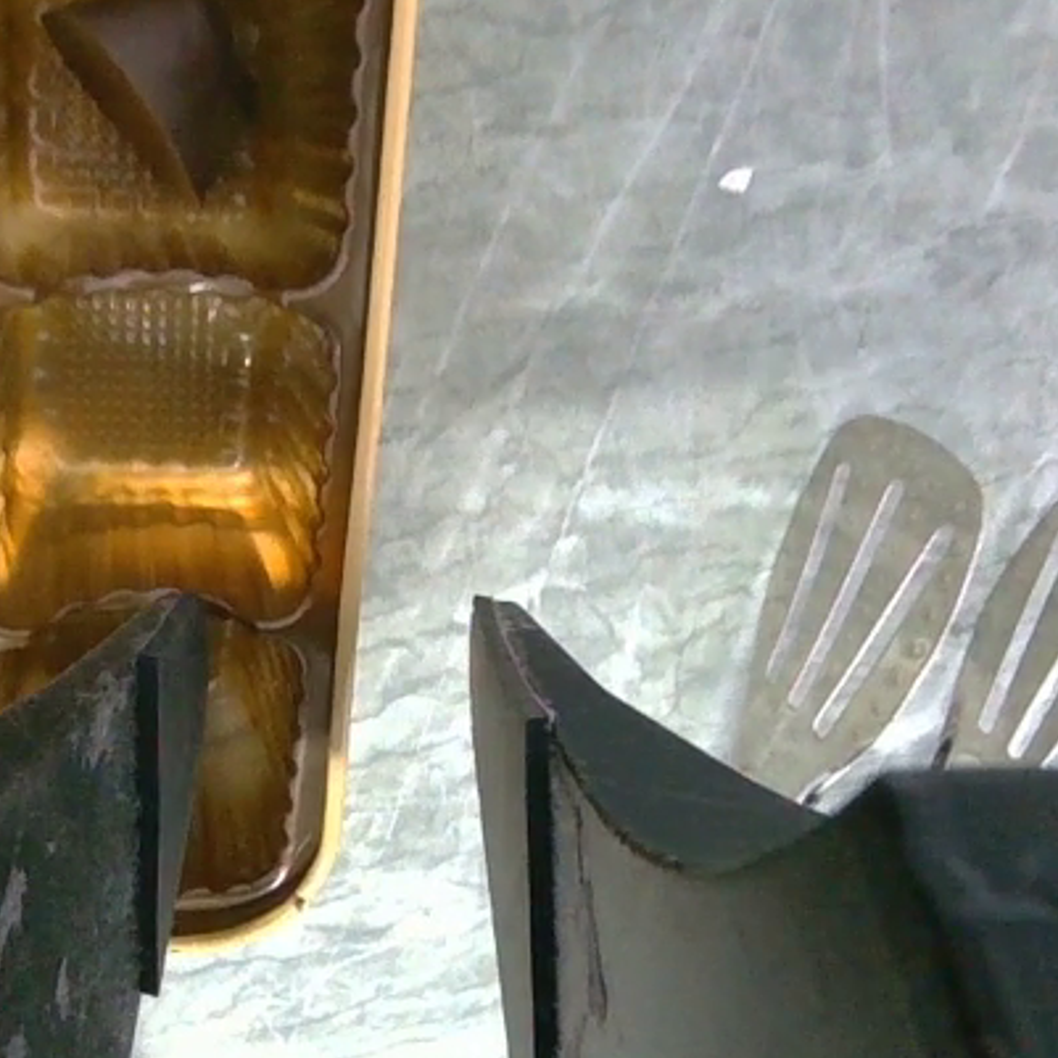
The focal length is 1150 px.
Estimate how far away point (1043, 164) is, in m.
0.205
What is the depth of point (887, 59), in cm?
19.3
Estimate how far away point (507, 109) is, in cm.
18.5
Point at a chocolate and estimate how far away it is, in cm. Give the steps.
Position in the image: (149, 48)
Edges: (109, 116), (228, 21)
Size in the image = √((228 - 109)² + (116 - 21)²) = 152 px
True size ≈ 1.9 cm
Depth = focal length × true size / size in the image = 1150 × 1.9 / 152 = 14.4 cm
